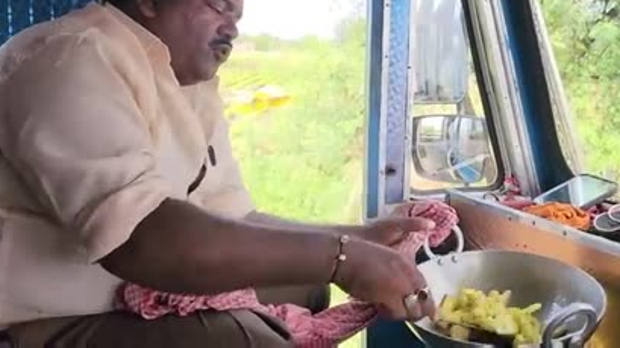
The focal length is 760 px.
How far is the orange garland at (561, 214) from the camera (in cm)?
218.9
